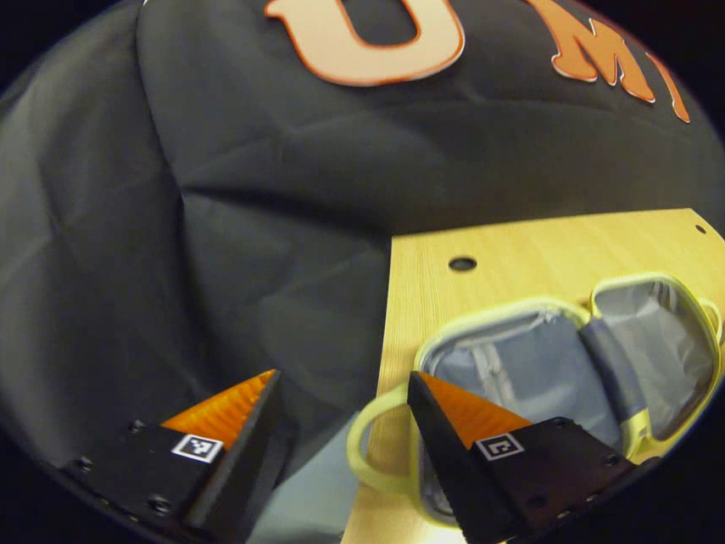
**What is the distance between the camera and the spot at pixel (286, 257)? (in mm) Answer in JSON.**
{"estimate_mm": 567}

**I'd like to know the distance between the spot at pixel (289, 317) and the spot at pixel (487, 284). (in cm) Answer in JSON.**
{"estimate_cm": 43.5}

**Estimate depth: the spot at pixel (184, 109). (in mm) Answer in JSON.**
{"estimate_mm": 345}

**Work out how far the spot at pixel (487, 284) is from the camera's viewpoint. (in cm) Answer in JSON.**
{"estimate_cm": 37.3}

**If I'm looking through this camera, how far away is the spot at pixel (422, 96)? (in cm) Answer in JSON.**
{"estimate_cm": 35.7}

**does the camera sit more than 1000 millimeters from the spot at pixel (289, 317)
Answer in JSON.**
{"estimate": false}

